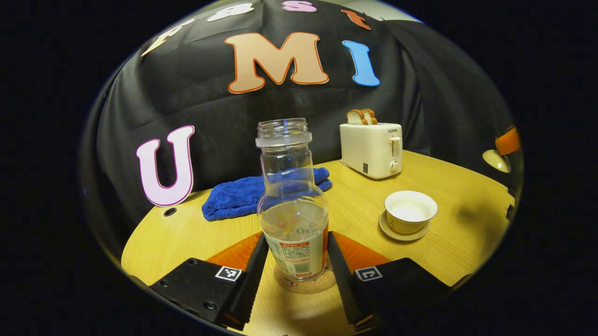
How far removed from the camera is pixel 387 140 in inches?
12.87

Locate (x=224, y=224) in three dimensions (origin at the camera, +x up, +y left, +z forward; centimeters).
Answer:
(-13.1, 15.8, 27.1)

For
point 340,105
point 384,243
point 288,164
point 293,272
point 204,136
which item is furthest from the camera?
point 340,105

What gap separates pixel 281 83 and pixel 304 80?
0.08m

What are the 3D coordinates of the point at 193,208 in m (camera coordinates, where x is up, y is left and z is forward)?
(-0.126, 0.301, 0.336)

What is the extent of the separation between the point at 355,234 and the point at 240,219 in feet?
0.76

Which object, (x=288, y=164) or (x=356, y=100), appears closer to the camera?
(x=288, y=164)

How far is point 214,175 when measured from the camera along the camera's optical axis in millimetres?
467

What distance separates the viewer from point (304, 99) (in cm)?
45.8

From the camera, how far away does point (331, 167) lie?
51.4 cm

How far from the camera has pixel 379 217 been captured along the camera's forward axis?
0.21 m

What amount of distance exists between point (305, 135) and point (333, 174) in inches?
14.60

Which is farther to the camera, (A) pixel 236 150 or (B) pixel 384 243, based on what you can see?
(A) pixel 236 150

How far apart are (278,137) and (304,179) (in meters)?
0.04

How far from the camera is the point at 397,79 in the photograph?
0.53 meters

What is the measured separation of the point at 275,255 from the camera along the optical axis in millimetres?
116

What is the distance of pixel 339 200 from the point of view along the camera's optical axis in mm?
307

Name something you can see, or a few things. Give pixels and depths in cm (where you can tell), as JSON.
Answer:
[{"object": "cup", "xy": [410, 211], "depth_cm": 18.2}, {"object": "round cork coaster", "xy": [303, 286]}, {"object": "table", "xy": [448, 177]}, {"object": "bottle", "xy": [293, 205], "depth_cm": 10.1}]
